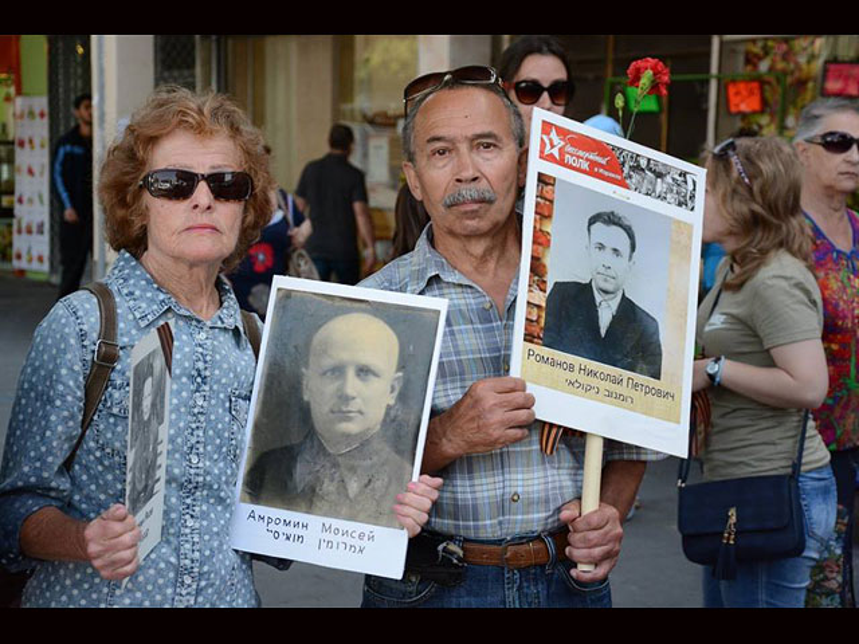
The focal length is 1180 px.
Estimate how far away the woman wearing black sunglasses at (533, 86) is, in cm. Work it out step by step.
Opposite edges: (523, 36), (559, 114)
Actual span: about 31.3 cm
Span in pixels = sqrt((559 - 523)^2 + (114 - 36)^2) = 86 px
Depth = focal length * actual span / span in pixels = 1180 * 31.3 / 86 = 429.5 cm
